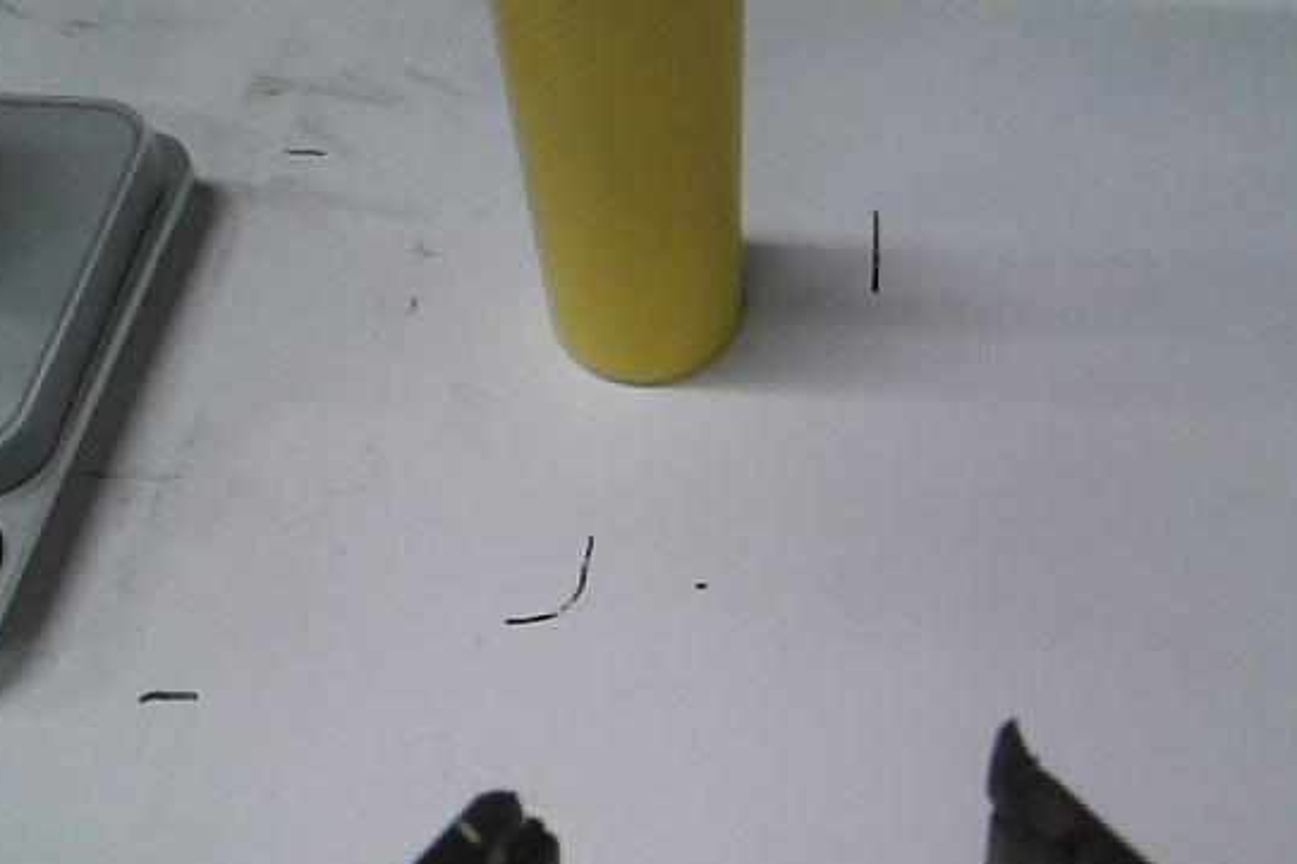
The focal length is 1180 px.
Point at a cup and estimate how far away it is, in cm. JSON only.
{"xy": [623, 89], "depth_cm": 27.9}
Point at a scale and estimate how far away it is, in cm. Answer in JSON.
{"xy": [87, 190], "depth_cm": 36.9}
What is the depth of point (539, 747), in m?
0.317
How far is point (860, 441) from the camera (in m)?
0.369
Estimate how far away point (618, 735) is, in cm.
31.9
